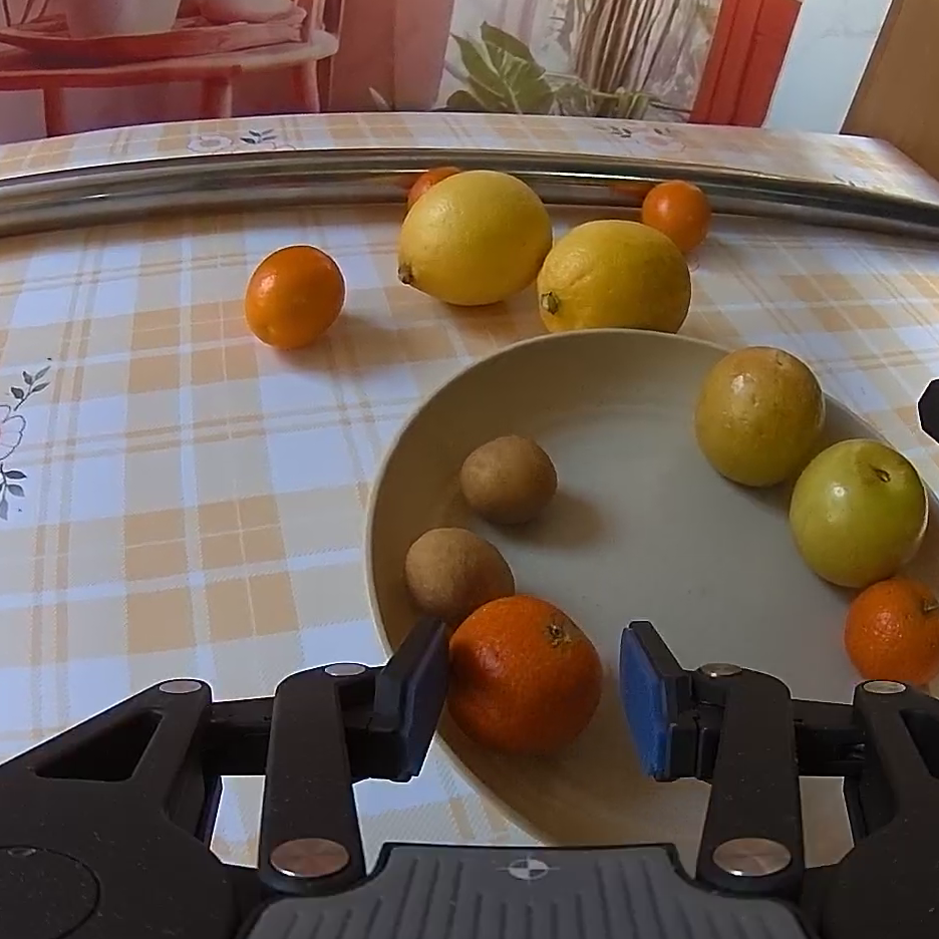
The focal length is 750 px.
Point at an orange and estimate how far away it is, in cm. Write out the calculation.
Pixel: (524, 669)
Opposite edges: (520, 753), (529, 596)
Size in the image = sqrt((529 - 520)^2 + (753 - 596)^2) = 157 px
Real size: about 3.4 cm
Depth = focal length * real size / size in the image = 750 * 3.4 / 157 = 16.2 cm
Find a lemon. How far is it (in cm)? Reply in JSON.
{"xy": [474, 240], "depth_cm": 27.6}
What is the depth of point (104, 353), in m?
0.252
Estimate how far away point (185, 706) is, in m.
0.086
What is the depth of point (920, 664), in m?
0.195
